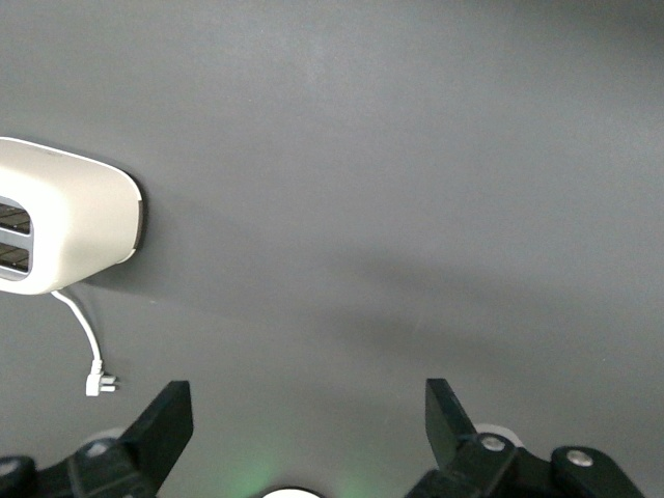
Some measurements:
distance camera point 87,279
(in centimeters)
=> 59.3 cm, roughly.
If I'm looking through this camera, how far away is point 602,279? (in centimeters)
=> About 52.5 cm from the camera.
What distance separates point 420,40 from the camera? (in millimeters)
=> Its depth is about 468 mm.
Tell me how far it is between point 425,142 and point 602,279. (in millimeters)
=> Close to 296 mm.
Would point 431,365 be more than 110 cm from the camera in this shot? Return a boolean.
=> False
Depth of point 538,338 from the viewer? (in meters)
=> Roughly 0.556 m from the viewpoint.
